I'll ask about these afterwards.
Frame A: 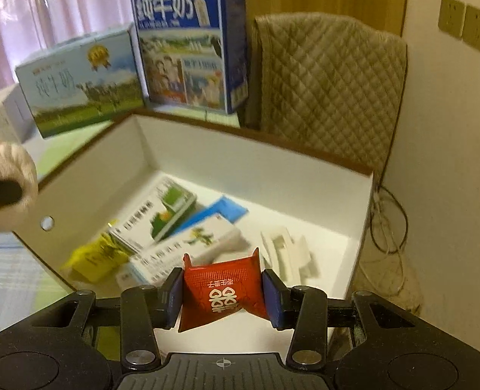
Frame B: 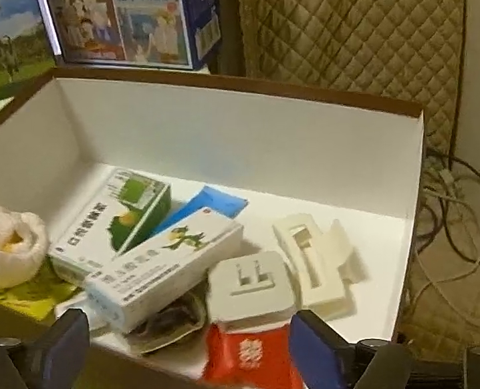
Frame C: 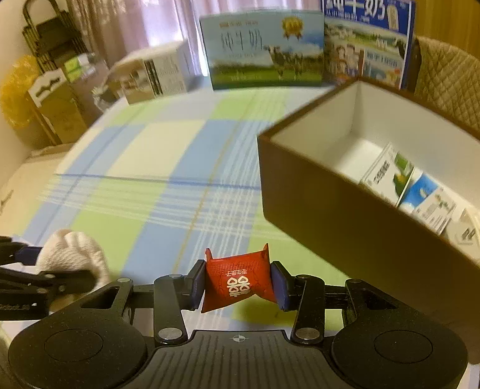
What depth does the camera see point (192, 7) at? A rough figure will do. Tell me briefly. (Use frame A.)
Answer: Approximately 44 centimeters.
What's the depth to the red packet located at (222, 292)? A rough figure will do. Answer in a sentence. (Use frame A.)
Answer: Its depth is about 12 centimeters.
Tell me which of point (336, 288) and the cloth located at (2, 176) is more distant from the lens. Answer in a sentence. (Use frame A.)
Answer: It would be point (336, 288).
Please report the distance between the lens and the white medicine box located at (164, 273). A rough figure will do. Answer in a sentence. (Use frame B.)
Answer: The white medicine box located at (164, 273) sits about 33 centimeters away.
